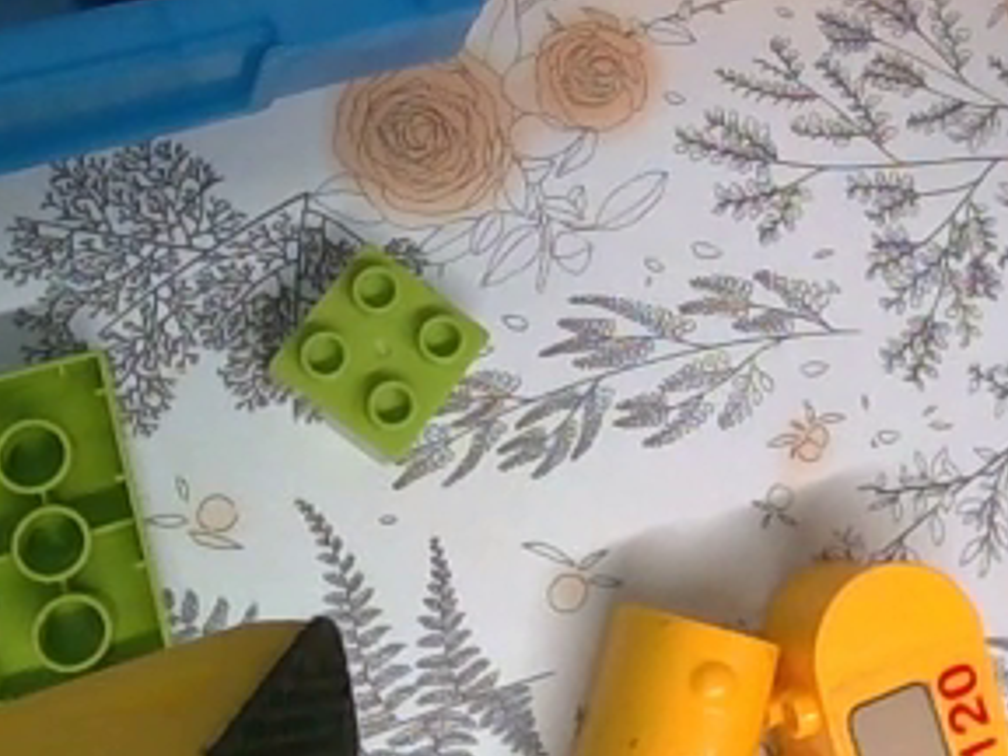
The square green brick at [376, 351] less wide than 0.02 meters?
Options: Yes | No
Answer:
No
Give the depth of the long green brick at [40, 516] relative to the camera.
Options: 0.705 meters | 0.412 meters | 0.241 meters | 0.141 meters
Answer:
0.241 meters
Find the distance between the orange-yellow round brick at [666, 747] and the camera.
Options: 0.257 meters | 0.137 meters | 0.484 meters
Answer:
0.257 meters
